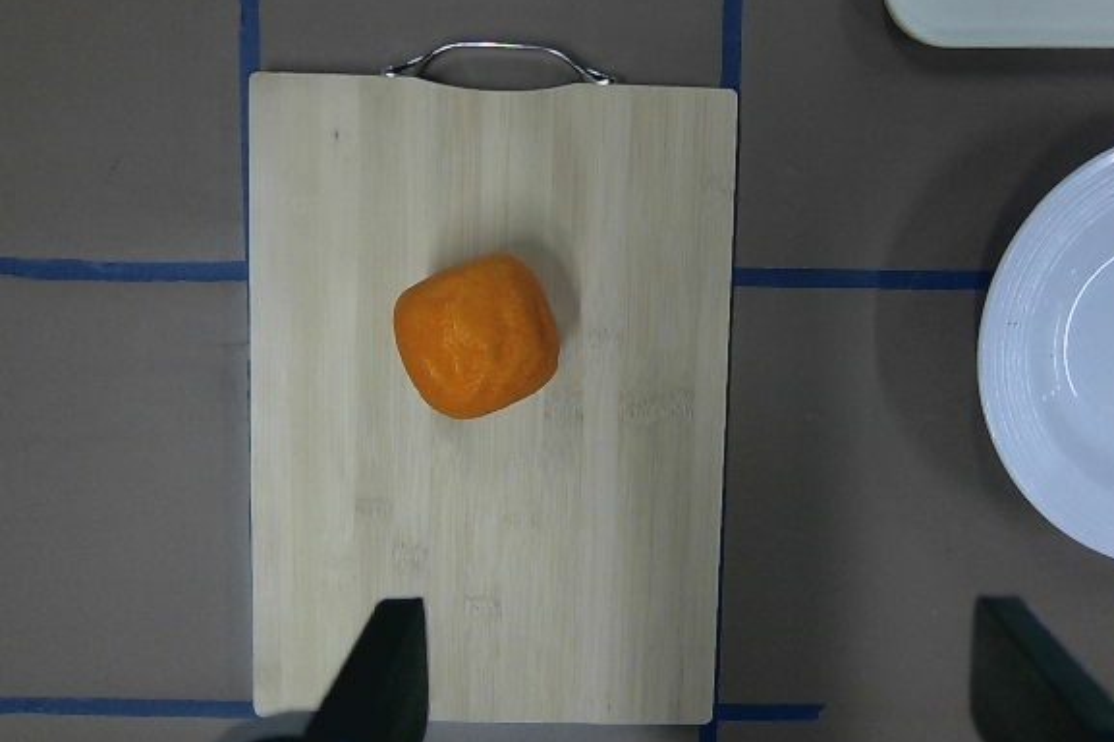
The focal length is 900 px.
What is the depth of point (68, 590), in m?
0.478
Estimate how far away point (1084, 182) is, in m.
0.435
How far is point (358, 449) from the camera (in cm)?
46.3
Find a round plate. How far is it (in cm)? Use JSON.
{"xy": [1109, 315], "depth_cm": 46.6}
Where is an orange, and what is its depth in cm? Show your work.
Position in the image: (473, 325)
Opposite edges: (403, 364), (550, 311)
Apparent size = sqrt((550 - 403)^2 + (364 - 311)^2) = 156 px
Actual size ≈ 7.0 cm
Depth = focal length * actual size / apparent size = 900 * 7.0 / 156 = 40.4 cm
